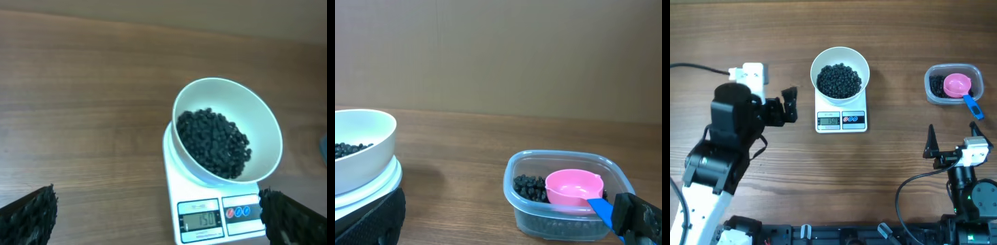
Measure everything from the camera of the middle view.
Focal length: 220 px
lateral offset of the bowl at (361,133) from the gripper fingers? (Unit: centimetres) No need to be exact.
My estimate is 26 cm left.
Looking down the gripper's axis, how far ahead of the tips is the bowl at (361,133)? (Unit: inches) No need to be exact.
Around 10 in forward.
